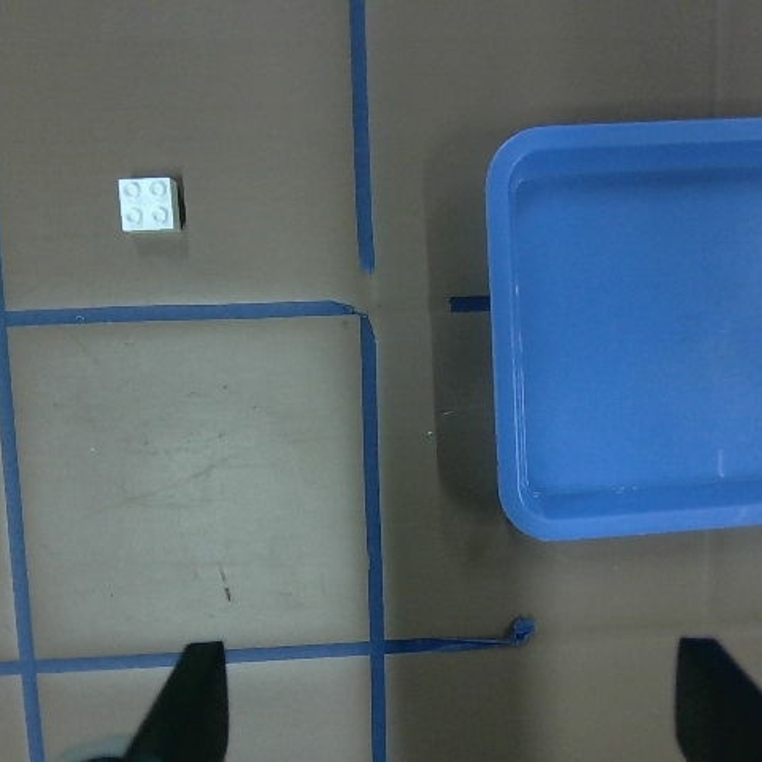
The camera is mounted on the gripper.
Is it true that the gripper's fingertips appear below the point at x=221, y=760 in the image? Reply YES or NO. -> NO.
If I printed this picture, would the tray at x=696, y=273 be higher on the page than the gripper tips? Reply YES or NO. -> YES.
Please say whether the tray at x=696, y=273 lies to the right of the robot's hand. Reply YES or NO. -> YES.
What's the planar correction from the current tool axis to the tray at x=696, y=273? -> Move 7.5 in right and 3.7 in up.
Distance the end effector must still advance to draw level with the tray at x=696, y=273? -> 14.1 in or so.
